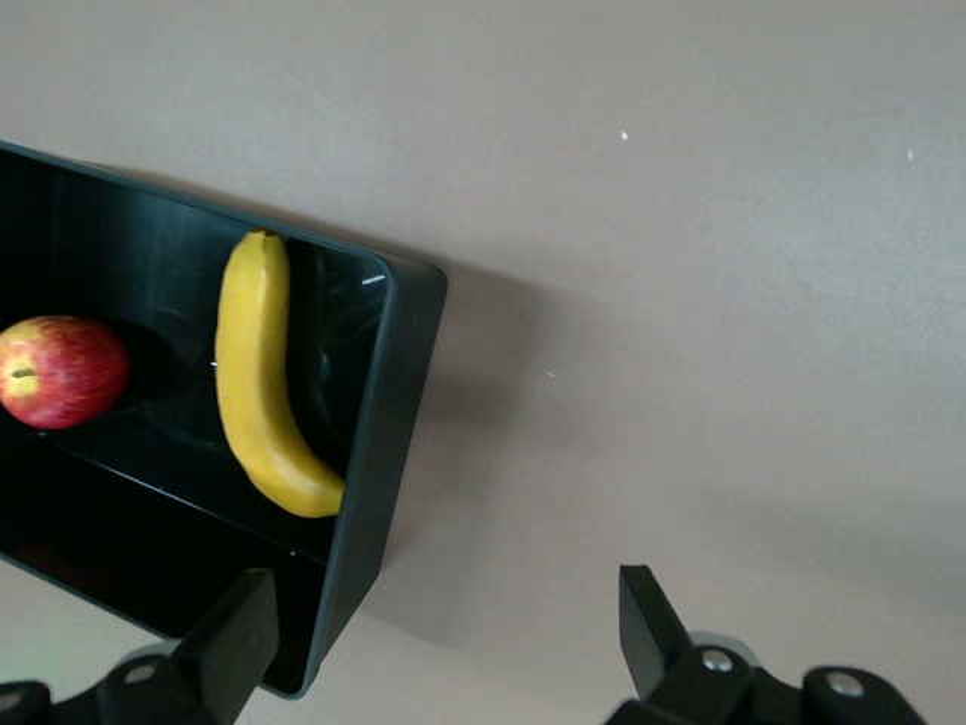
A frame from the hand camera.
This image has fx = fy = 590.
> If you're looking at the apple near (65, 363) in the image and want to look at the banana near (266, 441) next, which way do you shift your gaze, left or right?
right
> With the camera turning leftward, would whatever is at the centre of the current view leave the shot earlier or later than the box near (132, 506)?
earlier
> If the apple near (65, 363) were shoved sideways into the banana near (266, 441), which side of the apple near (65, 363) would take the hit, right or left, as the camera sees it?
right
